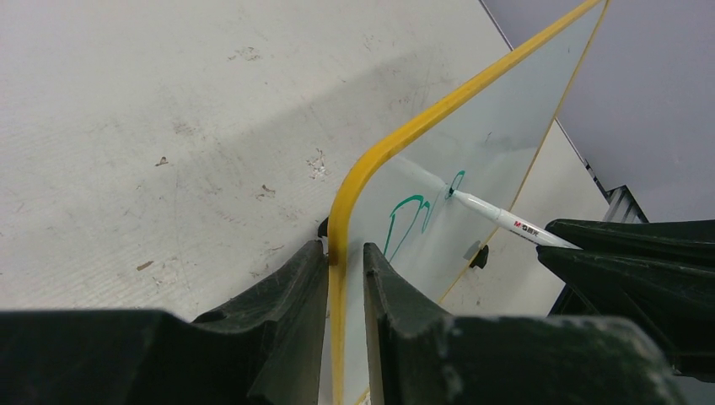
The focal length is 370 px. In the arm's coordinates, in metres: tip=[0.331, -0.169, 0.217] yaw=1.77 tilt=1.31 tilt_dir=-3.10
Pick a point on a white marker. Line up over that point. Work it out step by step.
White marker: pixel (492, 213)
Going straight down, the gripper lands at: (343, 248)
Offset right in the picture ≈ 0.106 m
Offset up in the picture ≈ 0.040 m
Picture right, in the arm's axes = (cos(yaw), sin(yaw)) = (cos(1.77), sin(1.77)) = (-0.198, 0.980)
Picture up, in the arm's axes = (-sin(yaw), cos(yaw)) = (-0.980, -0.198)
Move = offset right · picture right + offset up · picture up = 0.106 · (-0.198, 0.980) + 0.040 · (-0.980, -0.198) = (-0.060, 0.096) m
Goal = tip + move = (0.331, -0.169) + (-0.060, 0.096) = (0.271, -0.073) m
Length of the move = √((-0.060)² + 0.096²) = 0.113 m
Lined up to begin with (within 0.02 m)? 0.113 ≥ 0.02, so no
